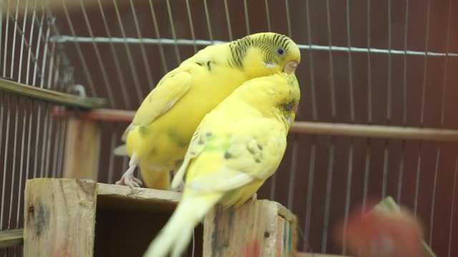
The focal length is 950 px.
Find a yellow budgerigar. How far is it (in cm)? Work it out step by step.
Location: (195, 101)
Endpoints: (116, 183), (273, 33)
Apparent size = √((273 - 116)² + (183 - 33)²) = 217 px
Physical size ≈ 11.5 cm
Distance from the camera = focal length × physical size / apparent size = 950 × 11.5 / 217 = 50.3 cm
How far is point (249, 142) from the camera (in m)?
0.426
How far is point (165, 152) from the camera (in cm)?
50.7
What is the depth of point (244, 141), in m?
0.426
